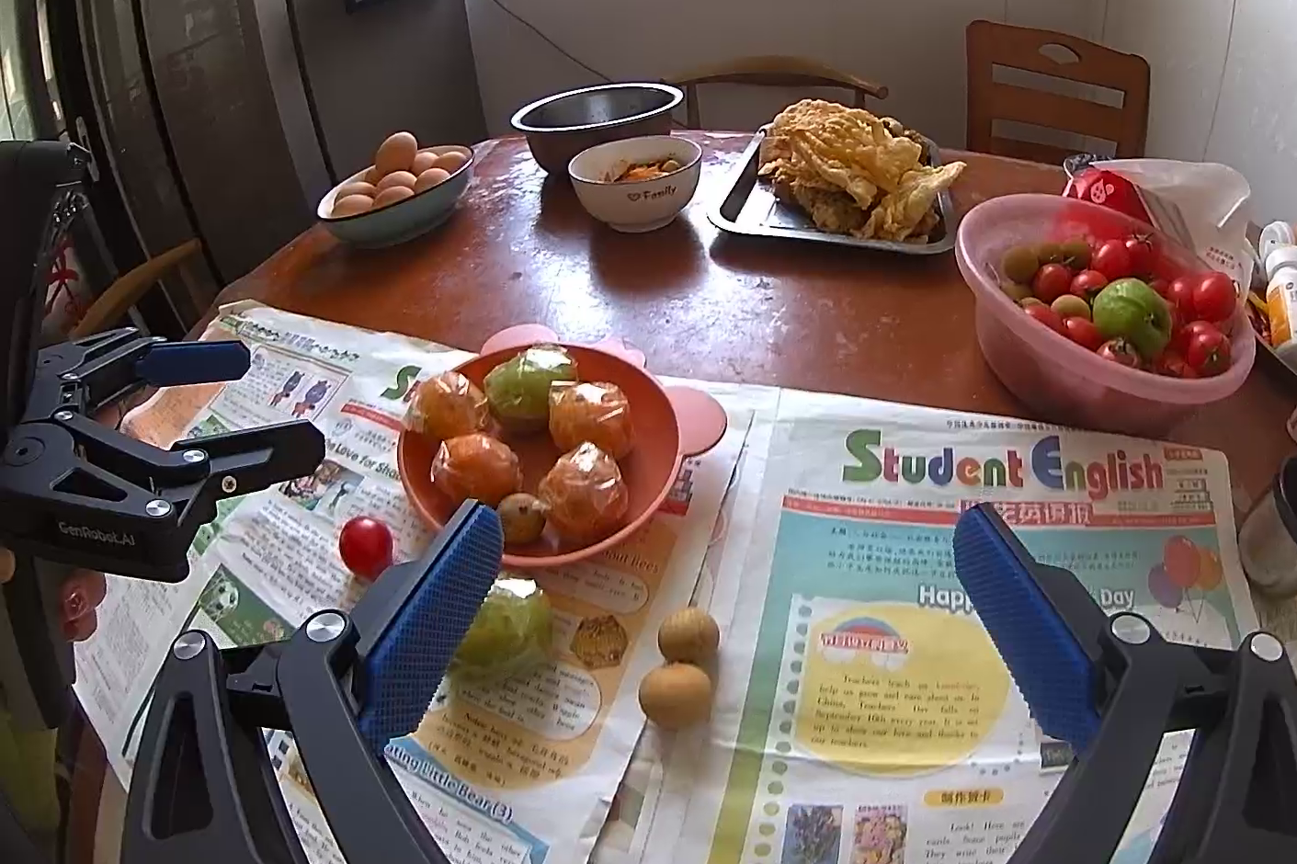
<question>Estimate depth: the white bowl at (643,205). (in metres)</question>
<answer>Seen from the camera, the white bowl at (643,205) lies at a depth of 0.432 m.</answer>
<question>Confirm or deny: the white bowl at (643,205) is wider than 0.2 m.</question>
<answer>No</answer>
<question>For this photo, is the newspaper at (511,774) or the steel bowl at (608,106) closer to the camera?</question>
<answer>The nearer to the camera, of the newspaper at (511,774) and the steel bowl at (608,106), is the newspaper.</answer>
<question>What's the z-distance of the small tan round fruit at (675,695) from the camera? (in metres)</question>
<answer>Measured from the camera, the small tan round fruit at (675,695) is 0.169 m away.</answer>
